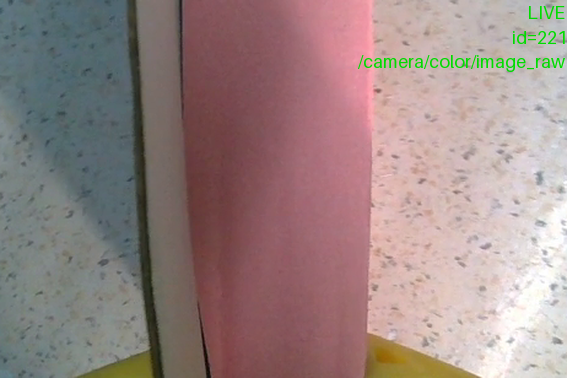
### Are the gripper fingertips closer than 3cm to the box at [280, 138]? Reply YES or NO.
NO

